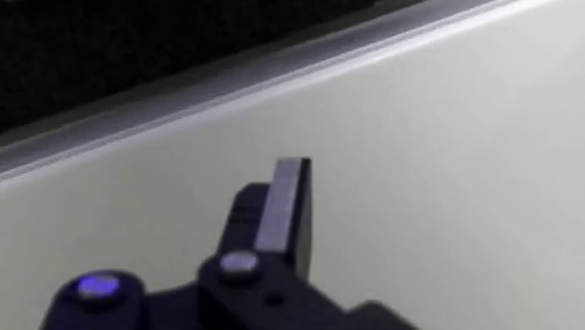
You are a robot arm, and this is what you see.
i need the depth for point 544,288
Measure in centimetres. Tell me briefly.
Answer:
Relative to the camera, point 544,288 sits at a depth of 30.2 centimetres.
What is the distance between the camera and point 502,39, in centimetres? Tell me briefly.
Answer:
The camera is separated from point 502,39 by 28.4 centimetres.
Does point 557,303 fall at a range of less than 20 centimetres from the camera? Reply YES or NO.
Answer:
NO
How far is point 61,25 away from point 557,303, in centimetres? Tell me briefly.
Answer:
In the real scene, point 61,25 and point 557,303 are separated by 96.8 centimetres, point to point.
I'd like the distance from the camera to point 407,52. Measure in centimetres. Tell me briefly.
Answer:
Measured from the camera, point 407,52 is 28.2 centimetres away.
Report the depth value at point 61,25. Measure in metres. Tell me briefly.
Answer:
Measured from the camera, point 61,25 is 1.130 metres away.
